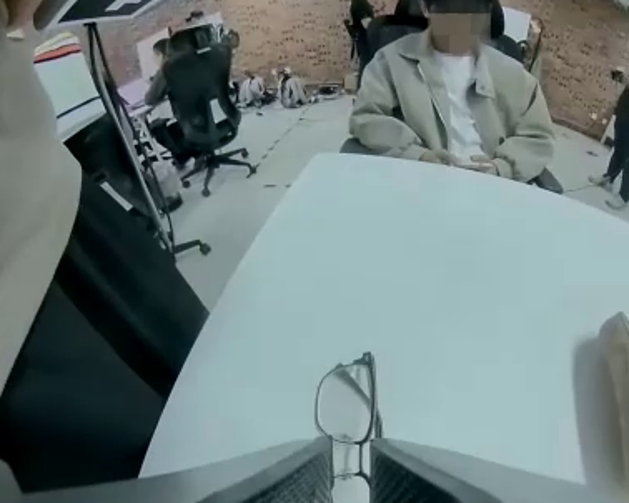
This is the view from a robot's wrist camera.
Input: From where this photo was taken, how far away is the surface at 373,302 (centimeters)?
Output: Approximately 20.8 cm.
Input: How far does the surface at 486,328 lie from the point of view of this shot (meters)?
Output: Approximately 0.174 m.
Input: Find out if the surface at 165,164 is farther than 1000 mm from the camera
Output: Yes.
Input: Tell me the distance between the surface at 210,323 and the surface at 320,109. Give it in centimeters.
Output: Approximately 337.0 cm.
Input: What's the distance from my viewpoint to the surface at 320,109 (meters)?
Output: Approximately 3.048 m.
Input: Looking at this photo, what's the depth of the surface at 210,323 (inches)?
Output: Approximately 8.5 in.
